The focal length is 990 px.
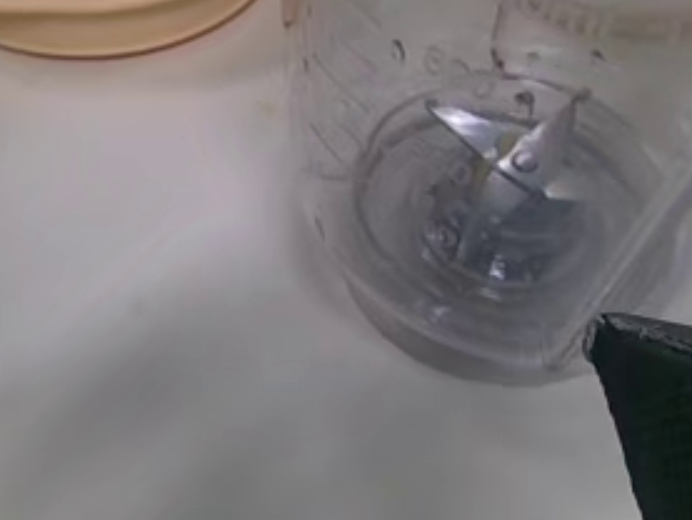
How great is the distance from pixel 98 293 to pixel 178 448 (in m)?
0.04

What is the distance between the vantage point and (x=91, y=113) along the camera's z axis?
0.831 ft

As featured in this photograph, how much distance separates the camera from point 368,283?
0.22 metres

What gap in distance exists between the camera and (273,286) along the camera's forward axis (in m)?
0.23

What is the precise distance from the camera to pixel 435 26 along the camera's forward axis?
0.16 m

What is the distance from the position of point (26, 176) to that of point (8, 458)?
7.8 centimetres

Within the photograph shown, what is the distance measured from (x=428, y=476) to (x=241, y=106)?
0.11m

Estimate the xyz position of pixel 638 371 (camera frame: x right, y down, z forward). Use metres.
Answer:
(0.027, 0.011, 0.100)

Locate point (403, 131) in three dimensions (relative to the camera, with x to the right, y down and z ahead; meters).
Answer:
(0.010, -0.023, 0.186)

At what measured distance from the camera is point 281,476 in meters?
0.20

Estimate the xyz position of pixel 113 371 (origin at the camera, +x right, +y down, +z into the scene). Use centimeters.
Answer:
(-5.0, 2.4, 20.8)

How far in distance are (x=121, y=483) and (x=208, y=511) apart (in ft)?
0.06

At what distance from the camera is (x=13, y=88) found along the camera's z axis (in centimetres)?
25.6

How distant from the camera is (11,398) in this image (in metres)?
0.20

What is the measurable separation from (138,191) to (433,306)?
7.9 cm

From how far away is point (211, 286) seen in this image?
22.6 centimetres

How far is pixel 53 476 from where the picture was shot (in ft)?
0.63

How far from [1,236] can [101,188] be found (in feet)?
0.09
